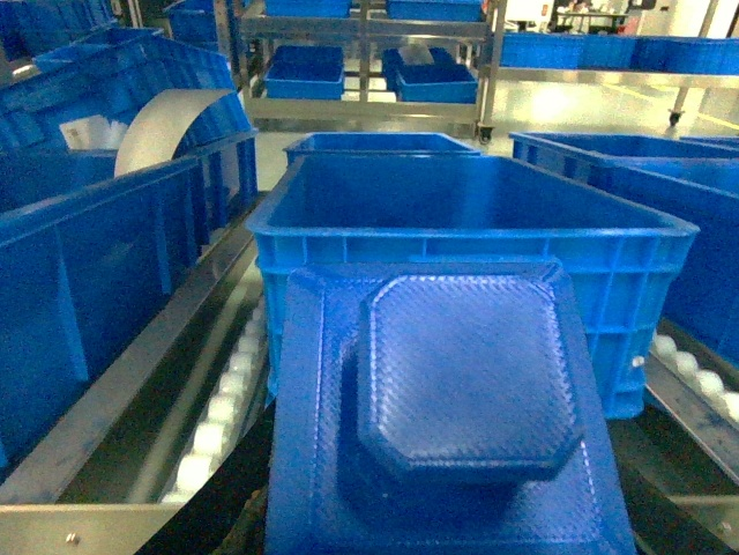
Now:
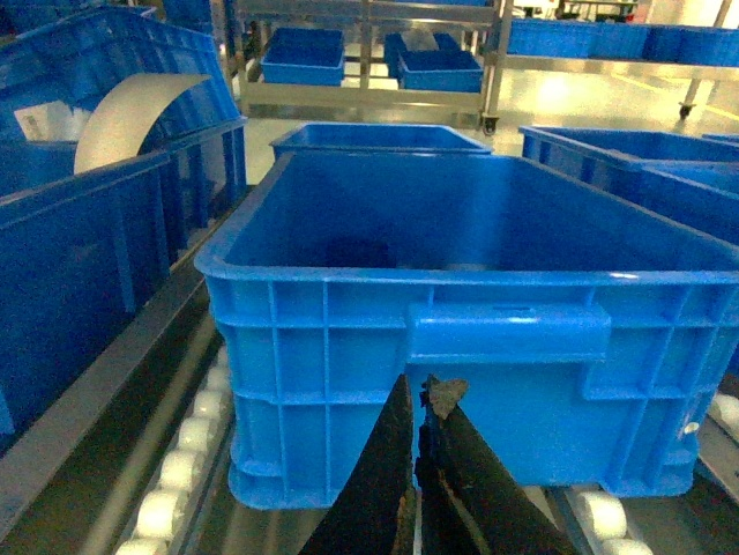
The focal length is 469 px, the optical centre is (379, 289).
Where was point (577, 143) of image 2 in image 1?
[559, 145]
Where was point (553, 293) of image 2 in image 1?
[517, 245]
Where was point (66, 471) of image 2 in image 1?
[135, 404]
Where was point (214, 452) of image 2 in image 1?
[249, 397]
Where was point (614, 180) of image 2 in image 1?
[591, 176]
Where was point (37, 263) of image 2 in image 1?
[103, 243]
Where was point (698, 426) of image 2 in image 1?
[643, 359]
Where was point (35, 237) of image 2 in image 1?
[102, 221]
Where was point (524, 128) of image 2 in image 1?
[514, 134]
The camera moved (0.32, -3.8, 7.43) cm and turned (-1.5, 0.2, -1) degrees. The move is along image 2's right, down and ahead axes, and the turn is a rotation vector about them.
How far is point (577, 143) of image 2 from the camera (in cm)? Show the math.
Same point in image 1: (559, 145)
Lens distortion: small
With the camera's turn undone = (559, 145) rotated by (1.5, -0.2, 1) degrees = (561, 135)
Shift in x = 561 − 577 = -16 px
Pixels from centre = 561 − 379 = 182 px
Depth = (focal length × move right − pixels from centre × move ahead) ÷ shift = (469 × 0.32 − 182 × 7.43) ÷ (-16) = (150.08 − 1352.26) ÷ (-16) = -1202.18 ÷ (-16) = 75.1 cm
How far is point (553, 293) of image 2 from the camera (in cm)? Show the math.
Same point in image 1: (517, 245)
Lens distortion: small
With the camera's turn undone = (517, 245) rotated by (1.5, -0.2, 1) degrees = (516, 235)
Shift in y = 235 − 293 = -58 px
Pixels from centre = 235 − 289 = -54 px
Depth = (focal length × move down − pixels from centre × move ahead) ÷ shift = (469 × (-3.8) − (-54) × 7.43) ÷ (-58) = (-1782.2 − (-401.22)) ÷ (-58) = -1380.98 ÷ (-58) = 23.8 cm
